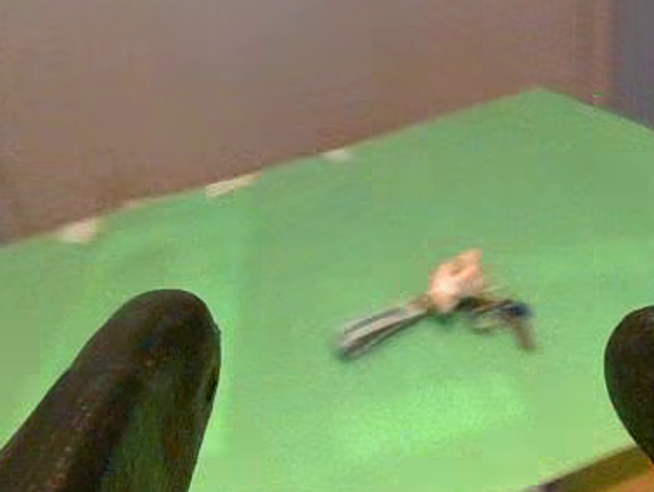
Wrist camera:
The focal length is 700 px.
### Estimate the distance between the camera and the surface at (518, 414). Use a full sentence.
In this image, the depth of the surface at (518, 414) is roughly 371mm.

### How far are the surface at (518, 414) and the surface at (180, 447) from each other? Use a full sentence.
The distance of the surface at (518, 414) from the surface at (180, 447) is about 318mm.

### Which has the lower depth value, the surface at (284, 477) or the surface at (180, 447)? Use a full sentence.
Between the surface at (284, 477) and the surface at (180, 447), the one more in the foreground is the surface at (180, 447).

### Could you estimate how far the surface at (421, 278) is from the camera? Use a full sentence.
In this image, the depth of the surface at (421, 278) is roughly 501mm.

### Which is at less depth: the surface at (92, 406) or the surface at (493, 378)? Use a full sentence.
Measured from the camera, the closer of the surface at (92, 406) and the surface at (493, 378) is the surface at (92, 406).

